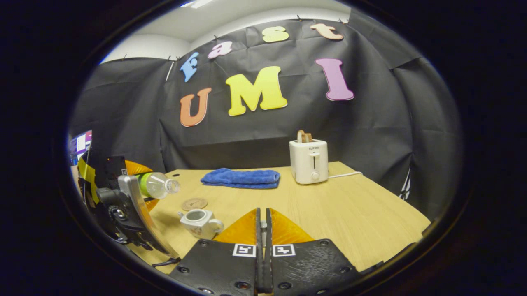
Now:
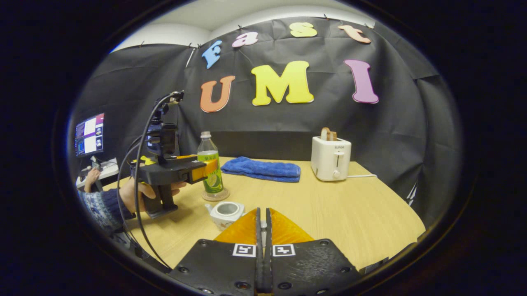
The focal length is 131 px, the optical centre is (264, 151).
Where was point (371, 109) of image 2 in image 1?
[347, 105]
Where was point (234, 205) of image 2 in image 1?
[203, 212]
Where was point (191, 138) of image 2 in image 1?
[174, 154]
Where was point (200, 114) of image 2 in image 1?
[180, 128]
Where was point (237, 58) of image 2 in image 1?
[213, 70]
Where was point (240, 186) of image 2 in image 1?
[218, 196]
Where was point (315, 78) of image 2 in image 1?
[288, 82]
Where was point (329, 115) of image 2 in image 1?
[305, 117]
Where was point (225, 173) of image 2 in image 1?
[205, 184]
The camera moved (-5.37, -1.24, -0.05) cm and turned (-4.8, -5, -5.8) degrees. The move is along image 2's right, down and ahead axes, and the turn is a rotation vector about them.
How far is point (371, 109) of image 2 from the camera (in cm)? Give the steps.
Match in image 1: (347, 105)
Lens distortion: too large to triangulate
Depth by eye ≈ 48.6 cm
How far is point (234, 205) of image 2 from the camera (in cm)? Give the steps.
Match in image 1: (203, 212)
Lens distortion: too large to triangulate
Depth by eye ≈ 23.5 cm
